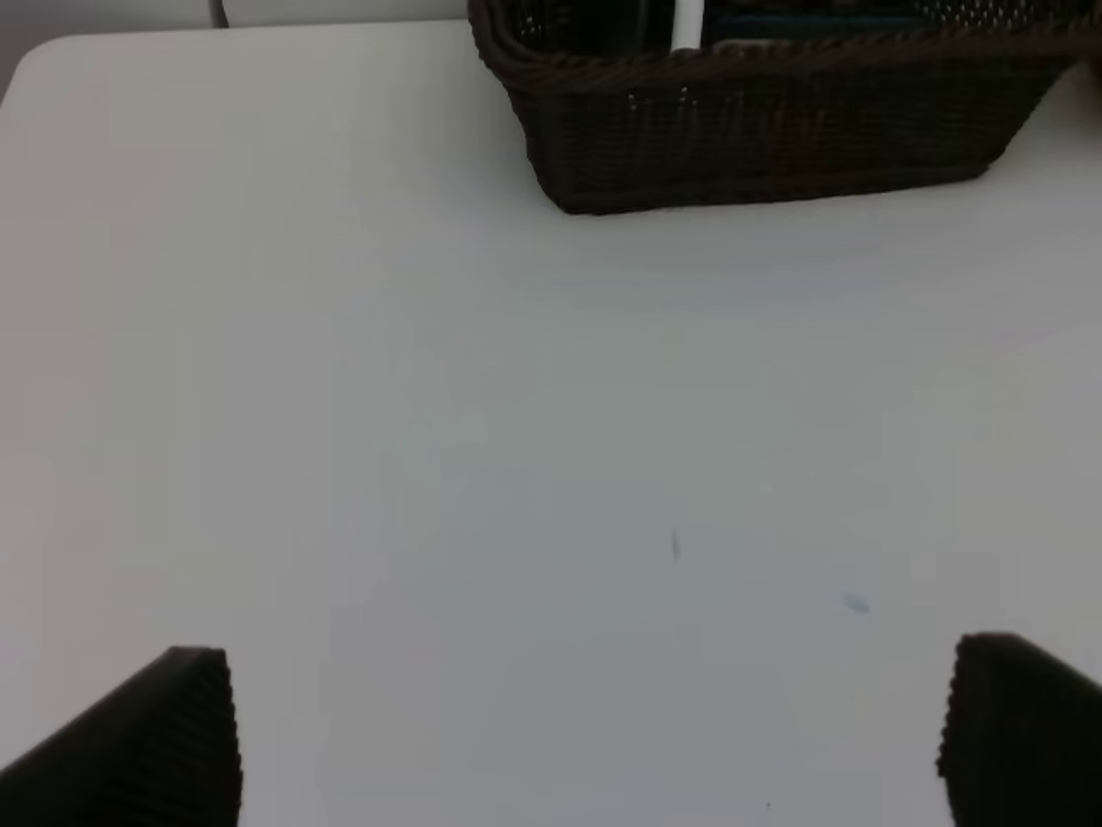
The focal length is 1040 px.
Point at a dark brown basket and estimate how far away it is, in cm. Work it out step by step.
Pixel: (775, 121)
Edge pixels: (513, 106), (1033, 106)
Size in pixels = 1033 - 513 = 520 px
Real size ≈ 24.2 cm
Distance from the camera = focal length * real size / size in pixels = 1040 * 24.2 / 520 = 48.4 cm
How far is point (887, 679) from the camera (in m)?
0.388
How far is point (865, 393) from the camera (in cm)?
46.3
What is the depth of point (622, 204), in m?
0.520
